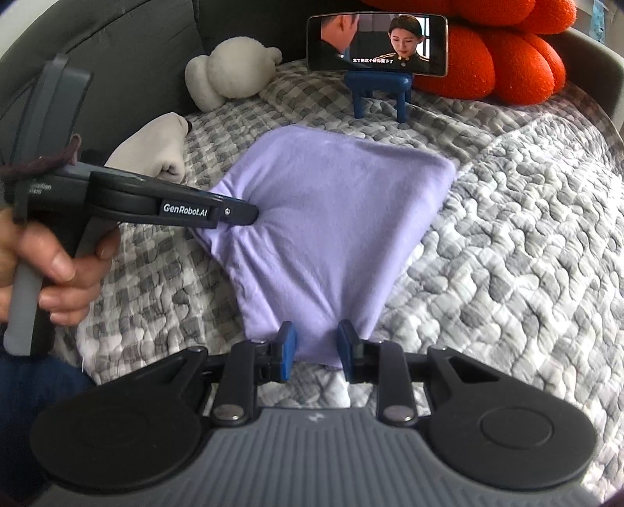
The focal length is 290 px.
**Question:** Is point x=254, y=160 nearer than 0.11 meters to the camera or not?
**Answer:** No.

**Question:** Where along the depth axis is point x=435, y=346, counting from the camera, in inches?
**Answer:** 5.9

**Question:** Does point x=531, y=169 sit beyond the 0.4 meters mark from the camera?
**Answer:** No.

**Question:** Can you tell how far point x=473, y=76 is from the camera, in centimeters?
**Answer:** 26.4

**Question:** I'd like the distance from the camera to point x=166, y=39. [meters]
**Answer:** 0.379

